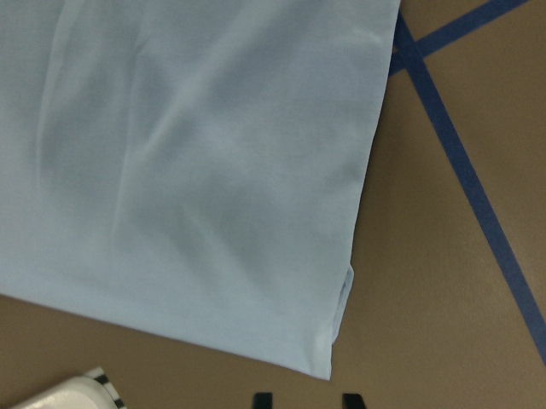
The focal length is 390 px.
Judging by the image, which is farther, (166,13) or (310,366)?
(310,366)

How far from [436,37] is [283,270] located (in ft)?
0.516

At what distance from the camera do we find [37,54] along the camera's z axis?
23.6 centimetres

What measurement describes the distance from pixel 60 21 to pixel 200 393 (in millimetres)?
247

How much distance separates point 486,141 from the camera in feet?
0.722

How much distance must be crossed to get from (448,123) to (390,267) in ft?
0.290

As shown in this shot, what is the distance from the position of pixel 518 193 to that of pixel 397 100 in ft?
0.285

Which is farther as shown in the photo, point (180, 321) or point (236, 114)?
point (180, 321)

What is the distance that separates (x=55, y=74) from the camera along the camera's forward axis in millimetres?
237

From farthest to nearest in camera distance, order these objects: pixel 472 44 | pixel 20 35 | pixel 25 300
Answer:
pixel 25 300
pixel 20 35
pixel 472 44

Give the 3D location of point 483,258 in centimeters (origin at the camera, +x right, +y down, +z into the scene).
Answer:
(12.2, 3.2, 22.9)

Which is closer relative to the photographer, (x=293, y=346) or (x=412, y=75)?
(x=412, y=75)

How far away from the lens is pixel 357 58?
0.721 ft

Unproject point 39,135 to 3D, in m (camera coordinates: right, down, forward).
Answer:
(-0.145, -0.042, 0.243)

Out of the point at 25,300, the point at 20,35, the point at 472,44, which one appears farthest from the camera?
the point at 25,300

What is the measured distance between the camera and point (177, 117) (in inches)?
9.12

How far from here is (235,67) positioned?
0.740 ft

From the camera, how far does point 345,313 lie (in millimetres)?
242

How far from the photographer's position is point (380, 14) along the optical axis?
0.214 meters

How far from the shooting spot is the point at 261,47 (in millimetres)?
222

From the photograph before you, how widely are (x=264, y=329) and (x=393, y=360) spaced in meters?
0.082

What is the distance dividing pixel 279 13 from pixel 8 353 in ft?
0.933

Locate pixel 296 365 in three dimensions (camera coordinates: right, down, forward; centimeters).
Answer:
(1.4, 10.3, 24.9)
